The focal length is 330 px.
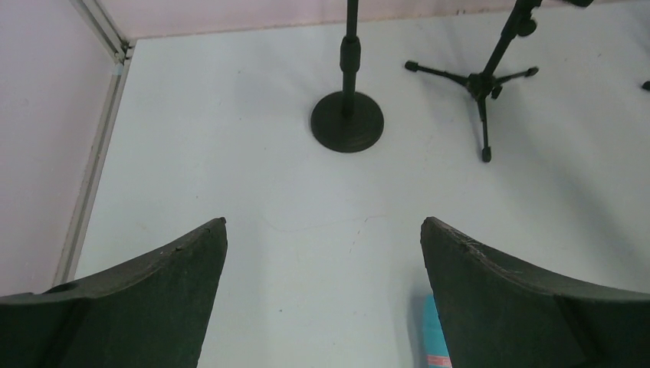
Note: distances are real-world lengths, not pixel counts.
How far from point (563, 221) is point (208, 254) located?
46.1 cm

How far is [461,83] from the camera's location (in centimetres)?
52.3

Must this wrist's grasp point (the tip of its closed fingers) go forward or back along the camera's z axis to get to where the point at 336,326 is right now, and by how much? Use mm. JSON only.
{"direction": "forward", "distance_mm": 221}

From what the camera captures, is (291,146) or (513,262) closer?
(513,262)

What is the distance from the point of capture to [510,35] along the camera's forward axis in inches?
15.97

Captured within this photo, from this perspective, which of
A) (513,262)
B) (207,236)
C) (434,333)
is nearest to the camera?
(513,262)

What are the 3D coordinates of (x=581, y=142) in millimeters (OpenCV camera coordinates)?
(373, -61, 480)

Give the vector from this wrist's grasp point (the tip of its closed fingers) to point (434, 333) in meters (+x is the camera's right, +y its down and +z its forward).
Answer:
(0.114, 0.136, 0.193)

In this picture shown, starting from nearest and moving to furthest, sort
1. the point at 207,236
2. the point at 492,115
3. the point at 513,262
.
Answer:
1. the point at 513,262
2. the point at 207,236
3. the point at 492,115

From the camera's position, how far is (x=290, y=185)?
454 millimetres

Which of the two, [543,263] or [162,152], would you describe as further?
[162,152]

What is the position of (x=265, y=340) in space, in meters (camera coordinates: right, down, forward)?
(-0.069, 0.173, 0.365)

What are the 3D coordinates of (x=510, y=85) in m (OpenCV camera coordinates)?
(0.299, -0.162, 0.535)

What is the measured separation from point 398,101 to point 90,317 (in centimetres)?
51.1

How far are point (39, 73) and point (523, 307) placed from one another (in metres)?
0.610

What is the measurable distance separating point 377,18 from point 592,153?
432 millimetres

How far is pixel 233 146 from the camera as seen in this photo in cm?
48.6

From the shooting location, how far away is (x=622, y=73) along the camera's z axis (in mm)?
542

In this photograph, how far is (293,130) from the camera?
19.62 inches

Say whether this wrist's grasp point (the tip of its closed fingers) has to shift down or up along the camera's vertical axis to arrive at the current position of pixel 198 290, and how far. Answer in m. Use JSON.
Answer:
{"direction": "down", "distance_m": 0.018}

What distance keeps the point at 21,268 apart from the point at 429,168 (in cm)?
53.5

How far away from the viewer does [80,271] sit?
401 mm

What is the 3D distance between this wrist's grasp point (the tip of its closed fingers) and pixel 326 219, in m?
0.283

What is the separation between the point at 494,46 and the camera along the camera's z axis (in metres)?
0.579

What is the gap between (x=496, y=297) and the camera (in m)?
0.083

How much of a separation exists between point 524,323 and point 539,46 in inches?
26.15
